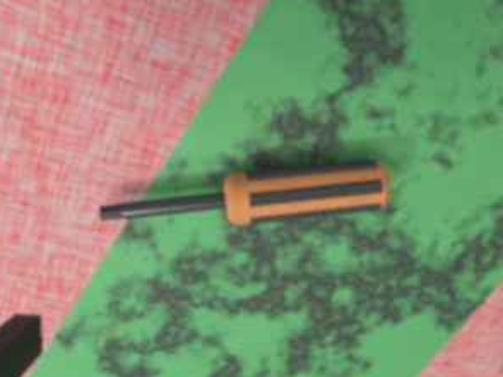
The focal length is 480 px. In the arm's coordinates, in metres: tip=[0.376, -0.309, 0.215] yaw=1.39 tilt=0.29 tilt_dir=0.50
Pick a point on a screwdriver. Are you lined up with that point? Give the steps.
Screwdriver: pixel (278, 194)
Spot straight below the gripper: (234, 150)
Error right in the image ≈ 0.016 m
Error up in the image ≈ -0.011 m
Image right, in the arm's axes = (cos(yaw), sin(yaw)) = (cos(1.39), sin(1.39)) = (0.180, 0.984)
Image up, in the arm's axes = (-sin(yaw), cos(yaw)) = (-0.984, 0.180)
Move = error right × image right + error up × image up = 0.016 × (0.180, 0.984) + (-0.011) × (-0.984, 0.180) = (0.014, 0.014) m
Target = tip + move = (0.376, -0.309) + (0.014, 0.014) = (0.390, -0.295) m
Length of the move = √(0.014² + 0.014²) = 0.01980 m
Lined up (within 0.02 m)? 0.01980 < 0.02, so yes
